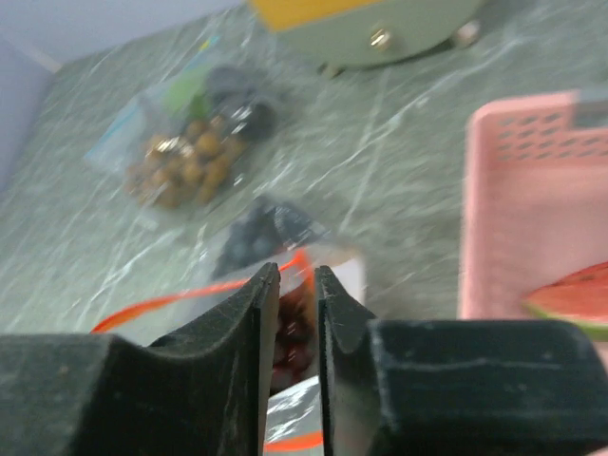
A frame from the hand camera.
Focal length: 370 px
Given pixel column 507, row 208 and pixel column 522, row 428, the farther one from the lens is pixel column 507, row 208.
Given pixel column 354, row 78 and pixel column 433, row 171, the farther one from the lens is pixel column 354, row 78.
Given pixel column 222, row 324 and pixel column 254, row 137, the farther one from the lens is pixel column 254, row 137.
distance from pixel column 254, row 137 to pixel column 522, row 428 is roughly 0.45m
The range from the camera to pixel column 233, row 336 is 0.08m.
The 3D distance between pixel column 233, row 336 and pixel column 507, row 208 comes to 0.31m.
